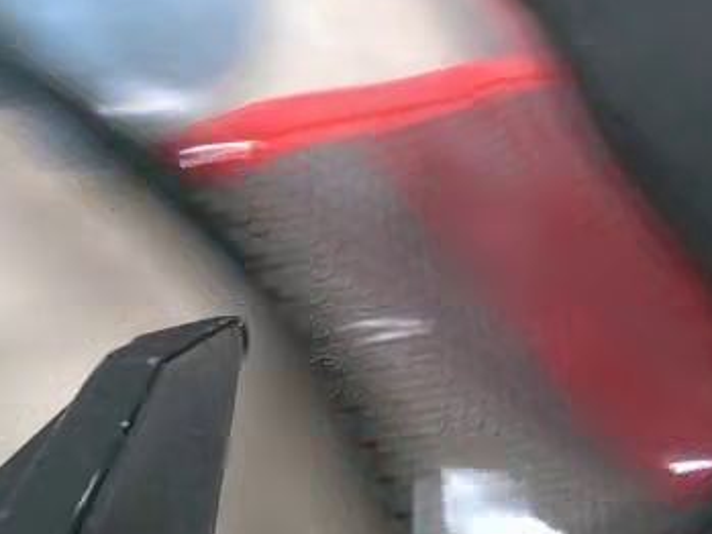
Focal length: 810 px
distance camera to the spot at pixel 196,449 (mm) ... 86
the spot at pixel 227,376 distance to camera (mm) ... 98
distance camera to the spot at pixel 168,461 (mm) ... 77
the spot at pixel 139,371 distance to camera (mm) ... 78
